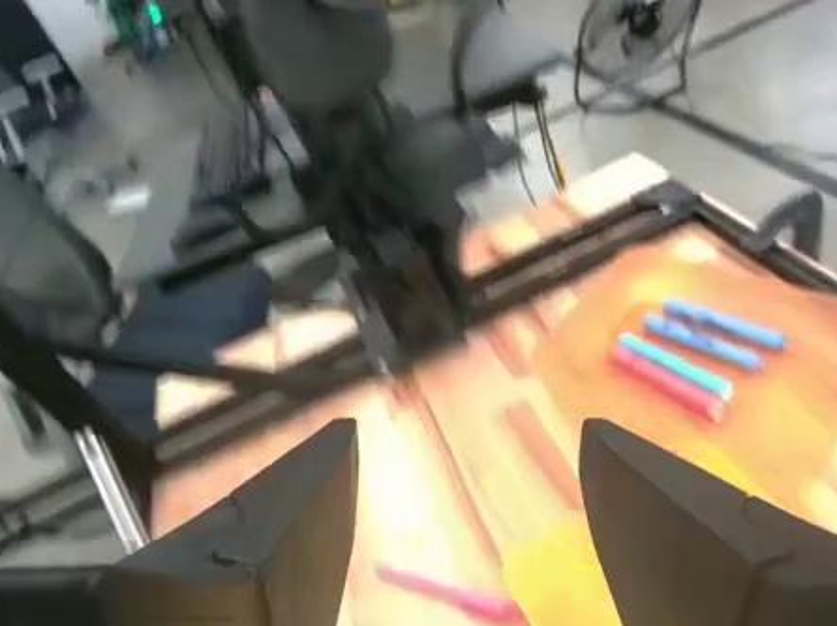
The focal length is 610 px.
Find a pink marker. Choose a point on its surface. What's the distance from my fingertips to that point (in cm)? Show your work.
Where the fingertips would meet: at (475, 443), depth ≈ 10.9 cm
Pink marker: at (494, 610), depth ≈ 48.3 cm
Ahead = object depth - fingertip depth = 48.3 - 10.9 = 37.4 cm
Right of the fingertips ≈ 5.2 cm
Down from the fingertips ≈ 19.7 cm
Straight-line distance = √(ahead² + right² + down²) = √(37.4² + 5.2² + 19.7²) = 42.6 cm
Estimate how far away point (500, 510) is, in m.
0.547
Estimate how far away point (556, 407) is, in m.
0.608
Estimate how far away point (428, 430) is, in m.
0.643
